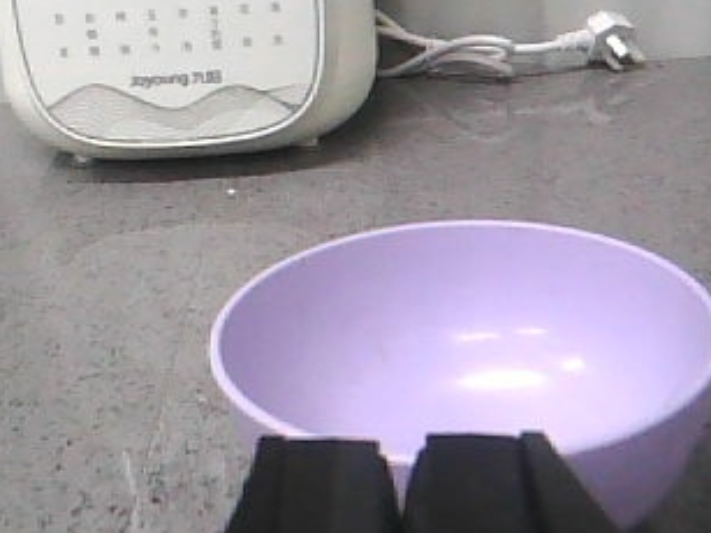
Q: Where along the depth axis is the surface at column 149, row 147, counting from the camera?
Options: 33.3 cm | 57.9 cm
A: 57.9 cm
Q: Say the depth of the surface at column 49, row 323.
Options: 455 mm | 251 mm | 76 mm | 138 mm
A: 455 mm
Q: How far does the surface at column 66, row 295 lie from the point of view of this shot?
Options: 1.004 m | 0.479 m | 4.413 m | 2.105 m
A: 0.479 m
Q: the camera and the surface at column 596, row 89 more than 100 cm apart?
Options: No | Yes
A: No
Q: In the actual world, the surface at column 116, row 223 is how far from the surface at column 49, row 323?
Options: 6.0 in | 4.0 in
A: 4.0 in
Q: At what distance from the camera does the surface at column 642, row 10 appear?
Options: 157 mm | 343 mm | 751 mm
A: 751 mm
